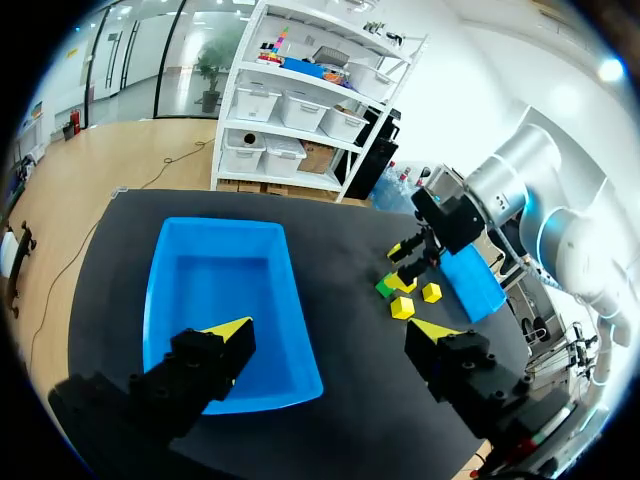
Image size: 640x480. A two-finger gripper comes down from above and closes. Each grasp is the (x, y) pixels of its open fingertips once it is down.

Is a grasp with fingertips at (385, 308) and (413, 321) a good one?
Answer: Yes

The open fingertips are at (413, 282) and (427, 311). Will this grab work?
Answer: No

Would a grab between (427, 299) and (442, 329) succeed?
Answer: No

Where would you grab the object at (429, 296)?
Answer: [[423, 281], [436, 309]]

